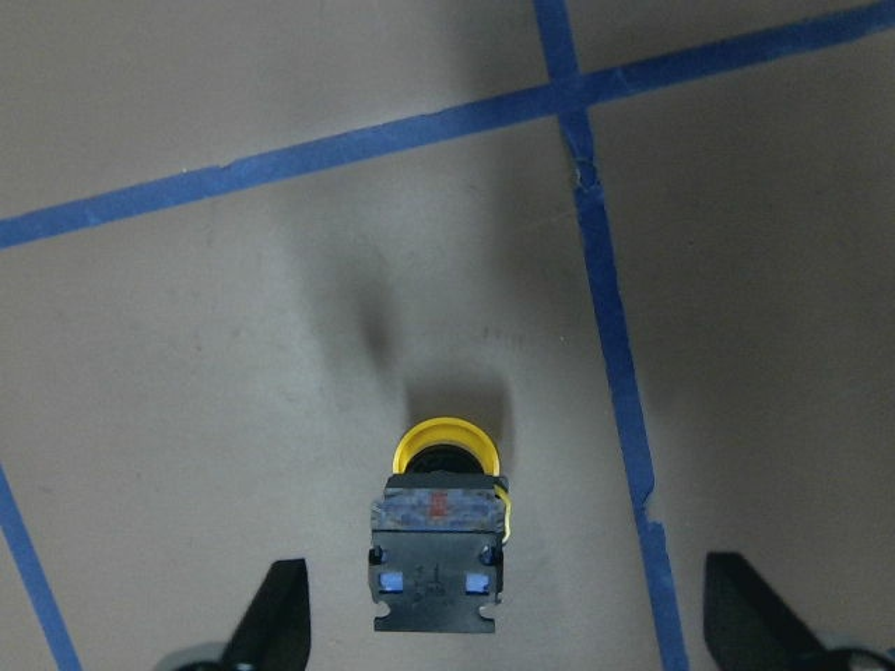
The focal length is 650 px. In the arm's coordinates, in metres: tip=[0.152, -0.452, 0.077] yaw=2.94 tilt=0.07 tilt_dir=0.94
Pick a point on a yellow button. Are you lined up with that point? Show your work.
Yellow button: at (437, 524)
Spot straight below the gripper: (500, 548)
Error right in the picture ≈ -0.017 m
Error up in the picture ≈ 0.005 m
Picture right, in the arm's axes = (cos(yaw), sin(yaw)) = (cos(2.94), sin(2.94)) = (-0.980, 0.200)
Picture up, in the arm's axes = (-sin(yaw), cos(yaw)) = (-0.200, -0.980)
Move = error right × picture right + error up × picture up = -0.017 × (-0.980, 0.200) + 0.005 × (-0.200, -0.980) = (0.016, -0.008) m
Goal = tip + move = (0.152, -0.452) + (0.016, -0.008) = (0.168, -0.460) m
Length of the move = √(0.016² + (-0.008)²) = 0.018 m
Lined up (within 0.02 m)? 0.018 < 0.02, so yes
